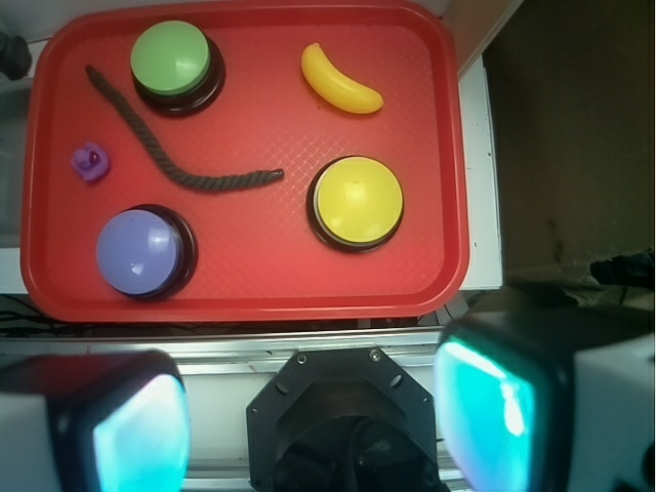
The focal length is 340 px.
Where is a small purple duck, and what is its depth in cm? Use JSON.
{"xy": [90, 161], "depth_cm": 29.8}
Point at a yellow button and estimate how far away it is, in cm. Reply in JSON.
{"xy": [356, 202], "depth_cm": 28.2}
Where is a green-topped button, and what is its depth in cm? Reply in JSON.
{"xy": [177, 65], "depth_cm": 28.1}
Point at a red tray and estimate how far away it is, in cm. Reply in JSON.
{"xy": [256, 282], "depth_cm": 30.5}
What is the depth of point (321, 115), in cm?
31.8
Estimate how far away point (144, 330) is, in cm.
31.8
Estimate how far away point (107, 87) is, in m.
0.312
